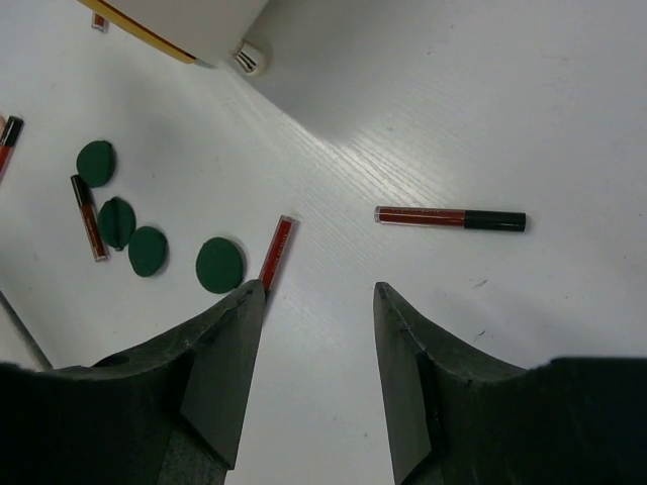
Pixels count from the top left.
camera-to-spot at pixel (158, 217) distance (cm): 40.5
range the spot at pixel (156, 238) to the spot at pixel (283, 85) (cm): 19.8
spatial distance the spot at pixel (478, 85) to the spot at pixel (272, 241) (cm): 20.0
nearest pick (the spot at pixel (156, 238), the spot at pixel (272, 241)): spot at pixel (272, 241)
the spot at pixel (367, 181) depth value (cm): 31.4
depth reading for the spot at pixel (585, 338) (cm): 25.4
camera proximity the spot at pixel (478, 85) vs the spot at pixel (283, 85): spot at pixel (478, 85)
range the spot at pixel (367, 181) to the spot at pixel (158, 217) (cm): 22.7
